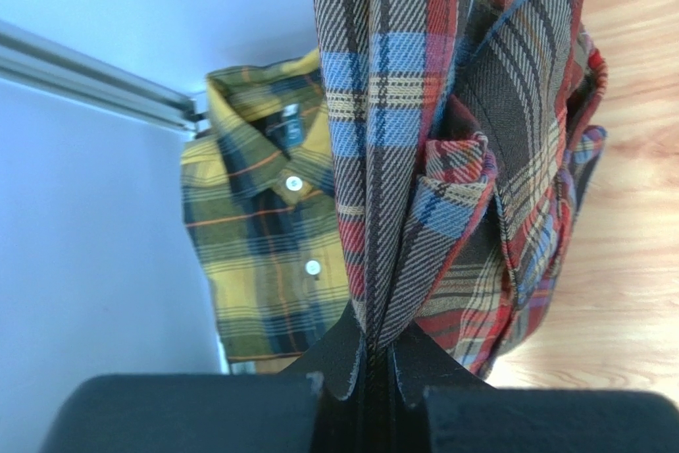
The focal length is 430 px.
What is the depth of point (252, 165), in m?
0.37
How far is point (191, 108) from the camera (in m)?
0.48
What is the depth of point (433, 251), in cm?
9.1
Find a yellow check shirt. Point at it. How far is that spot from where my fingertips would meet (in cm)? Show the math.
Where the fingertips would meet: pixel (379, 296), depth ≈ 14.9 cm
Yellow check shirt: pixel (251, 238), depth ≈ 38.7 cm
Ahead = object depth − fingertip depth = 38.7 − 14.9 = 23.8 cm
Right of the fingertips ≈ -11.7 cm
Down from the fingertips ≈ -2.2 cm
Total distance = √(ahead² + right² + down²) = √(23.8² + (-11.7)² + (-2.2)²) = 26.6 cm
